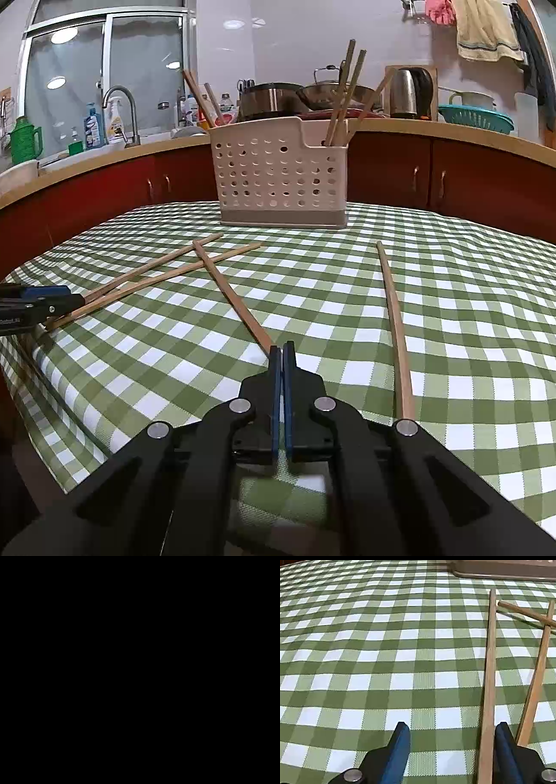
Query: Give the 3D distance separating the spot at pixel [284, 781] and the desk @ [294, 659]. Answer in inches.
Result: 4.2 in
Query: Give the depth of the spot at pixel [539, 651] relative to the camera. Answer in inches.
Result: 6.9 in
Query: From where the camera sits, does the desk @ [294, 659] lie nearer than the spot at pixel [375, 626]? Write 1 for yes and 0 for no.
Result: 1
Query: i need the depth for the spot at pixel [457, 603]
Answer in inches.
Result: 9.5 in
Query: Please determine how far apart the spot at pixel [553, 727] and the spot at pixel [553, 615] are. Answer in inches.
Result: 5.7 in
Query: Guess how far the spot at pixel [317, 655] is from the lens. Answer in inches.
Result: 7.4 in
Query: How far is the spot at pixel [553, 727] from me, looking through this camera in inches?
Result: 5.0 in
